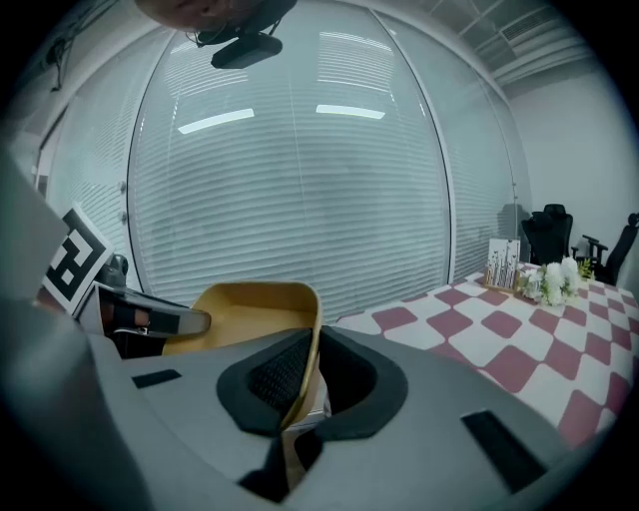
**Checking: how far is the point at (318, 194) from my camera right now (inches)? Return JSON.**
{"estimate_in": 15}

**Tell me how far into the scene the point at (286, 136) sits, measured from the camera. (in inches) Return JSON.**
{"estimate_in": 13}

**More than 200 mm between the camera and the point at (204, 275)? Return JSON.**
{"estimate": true}

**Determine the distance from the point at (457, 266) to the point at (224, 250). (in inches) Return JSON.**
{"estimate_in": 33}

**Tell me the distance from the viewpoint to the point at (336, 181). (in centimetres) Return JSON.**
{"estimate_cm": 37}

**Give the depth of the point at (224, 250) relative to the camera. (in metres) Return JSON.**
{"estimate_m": 0.35}

